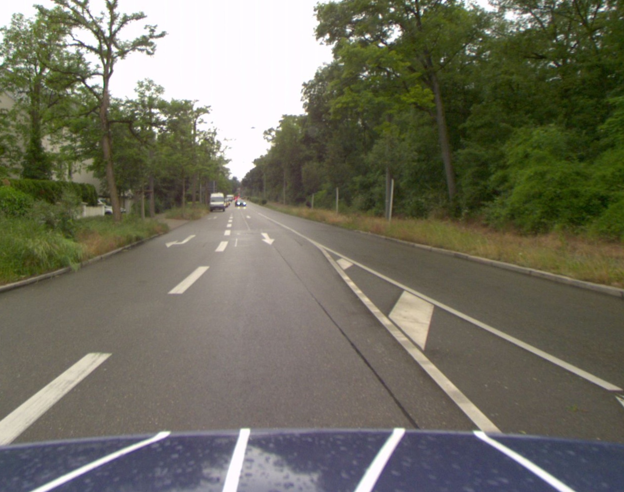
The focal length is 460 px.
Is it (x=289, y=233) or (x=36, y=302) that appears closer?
(x=36, y=302)

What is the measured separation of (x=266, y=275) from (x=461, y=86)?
34.1 m

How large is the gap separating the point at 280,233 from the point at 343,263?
9.39 m

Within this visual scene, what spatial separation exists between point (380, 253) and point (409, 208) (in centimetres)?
1934

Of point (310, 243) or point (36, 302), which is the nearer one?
point (36, 302)

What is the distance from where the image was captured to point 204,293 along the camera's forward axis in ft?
26.4

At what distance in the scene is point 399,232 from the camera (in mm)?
17602

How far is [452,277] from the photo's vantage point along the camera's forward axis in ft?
34.5

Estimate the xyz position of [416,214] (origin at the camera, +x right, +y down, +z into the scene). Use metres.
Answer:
(6.76, -2.25, 32.25)

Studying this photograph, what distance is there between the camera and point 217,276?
31.9 feet

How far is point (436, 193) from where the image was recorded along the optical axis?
2906cm

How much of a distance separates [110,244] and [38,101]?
1859 cm

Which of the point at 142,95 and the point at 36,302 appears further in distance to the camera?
the point at 142,95

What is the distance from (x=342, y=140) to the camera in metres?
52.4

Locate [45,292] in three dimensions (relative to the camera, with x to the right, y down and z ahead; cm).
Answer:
(-518, 91, 830)

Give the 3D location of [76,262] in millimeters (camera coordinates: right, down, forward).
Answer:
(-5629, 403, 10226)

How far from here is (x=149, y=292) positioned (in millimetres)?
8137

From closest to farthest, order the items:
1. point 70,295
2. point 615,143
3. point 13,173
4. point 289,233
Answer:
1. point 70,295
2. point 289,233
3. point 615,143
4. point 13,173

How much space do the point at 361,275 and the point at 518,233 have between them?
11970mm

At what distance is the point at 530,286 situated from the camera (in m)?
10.7

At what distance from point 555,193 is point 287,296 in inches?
570

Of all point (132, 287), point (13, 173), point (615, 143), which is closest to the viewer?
point (132, 287)

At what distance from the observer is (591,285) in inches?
358
